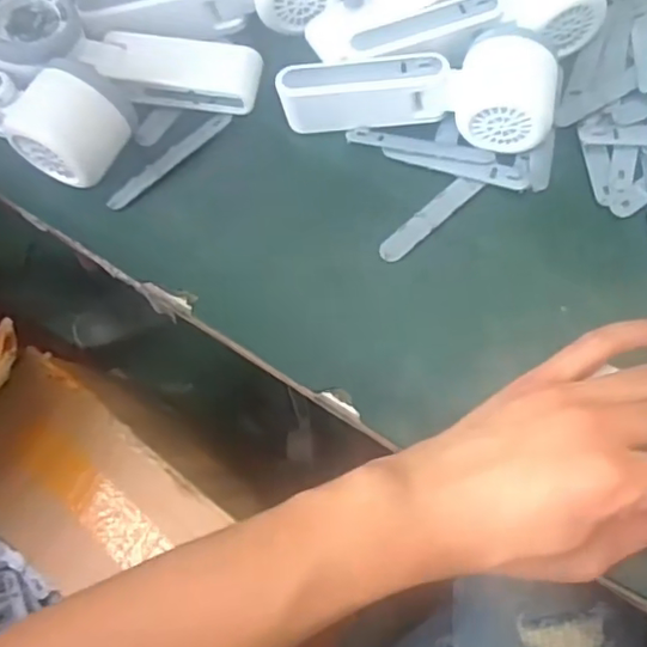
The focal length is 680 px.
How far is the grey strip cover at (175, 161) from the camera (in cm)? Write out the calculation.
Edge pixels: (108, 208), (226, 115)
Physical size ≈ 9.6 cm
Size in pixels = sqrt((226 - 108)^2 + (208 - 115)^2) = 150 px
Distance from the camera = focal length * physical size / size in pixels = 680 * 9.6 / 150 = 43.5 cm
